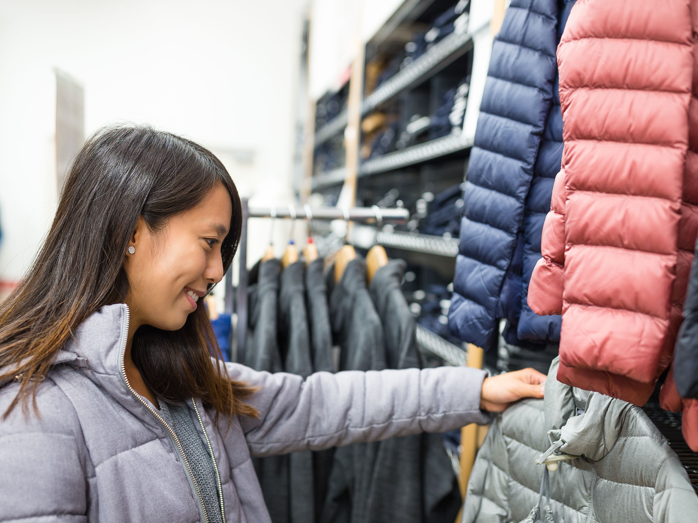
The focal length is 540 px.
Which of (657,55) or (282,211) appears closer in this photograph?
(657,55)

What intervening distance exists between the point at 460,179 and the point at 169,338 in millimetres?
1824

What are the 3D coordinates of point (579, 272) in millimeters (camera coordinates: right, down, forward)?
(336, 16, 780)

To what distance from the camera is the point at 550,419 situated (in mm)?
983

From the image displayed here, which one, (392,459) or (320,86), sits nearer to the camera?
(392,459)

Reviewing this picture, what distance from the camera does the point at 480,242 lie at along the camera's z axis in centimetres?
130

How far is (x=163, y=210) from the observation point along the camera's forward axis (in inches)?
37.1

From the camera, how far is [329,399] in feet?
4.11

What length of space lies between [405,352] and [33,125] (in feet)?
16.9

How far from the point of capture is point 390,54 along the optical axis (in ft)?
11.6

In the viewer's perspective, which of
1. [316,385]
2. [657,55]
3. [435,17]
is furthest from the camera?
[435,17]

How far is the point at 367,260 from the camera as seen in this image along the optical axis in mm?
1701

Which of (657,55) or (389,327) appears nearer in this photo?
(657,55)

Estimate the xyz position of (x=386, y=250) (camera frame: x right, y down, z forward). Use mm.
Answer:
(257, -74, 3702)

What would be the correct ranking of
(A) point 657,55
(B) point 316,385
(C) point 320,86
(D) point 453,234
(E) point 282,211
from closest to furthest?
(A) point 657,55
(B) point 316,385
(E) point 282,211
(D) point 453,234
(C) point 320,86

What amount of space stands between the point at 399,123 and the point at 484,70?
127 centimetres

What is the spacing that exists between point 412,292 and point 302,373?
168 cm

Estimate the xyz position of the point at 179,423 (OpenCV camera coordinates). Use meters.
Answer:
(-0.33, 0.32, 1.06)

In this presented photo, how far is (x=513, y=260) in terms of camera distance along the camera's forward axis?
4.11ft

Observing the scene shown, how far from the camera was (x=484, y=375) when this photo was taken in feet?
4.11

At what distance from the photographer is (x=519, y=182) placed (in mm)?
1214

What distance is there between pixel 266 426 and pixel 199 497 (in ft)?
0.88

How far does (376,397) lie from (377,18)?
7.76 feet
